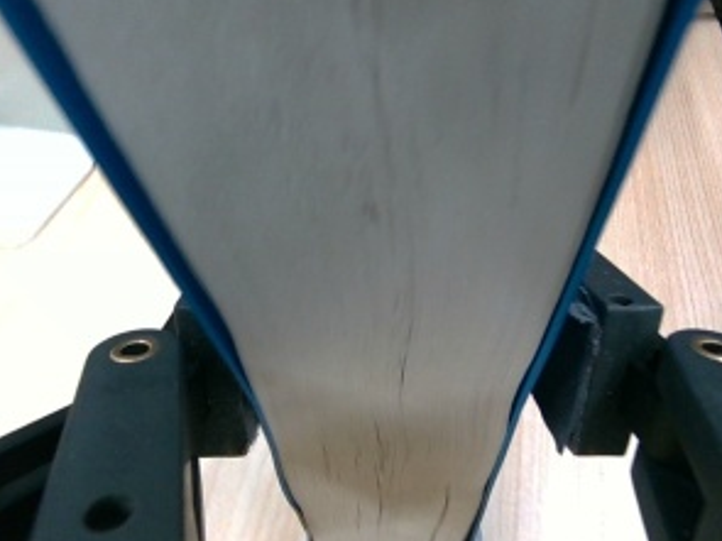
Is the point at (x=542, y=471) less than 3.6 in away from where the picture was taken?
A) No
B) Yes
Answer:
A
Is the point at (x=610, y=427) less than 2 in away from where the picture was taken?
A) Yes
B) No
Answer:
B
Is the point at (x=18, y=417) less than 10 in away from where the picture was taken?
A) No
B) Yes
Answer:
B
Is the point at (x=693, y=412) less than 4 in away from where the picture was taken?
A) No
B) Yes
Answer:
B
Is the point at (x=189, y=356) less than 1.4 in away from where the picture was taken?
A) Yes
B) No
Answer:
B
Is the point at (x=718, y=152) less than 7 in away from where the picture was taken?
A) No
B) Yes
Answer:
A
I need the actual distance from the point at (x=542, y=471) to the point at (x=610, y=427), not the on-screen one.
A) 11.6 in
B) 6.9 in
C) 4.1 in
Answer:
C
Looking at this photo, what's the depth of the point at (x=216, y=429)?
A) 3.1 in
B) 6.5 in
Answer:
A
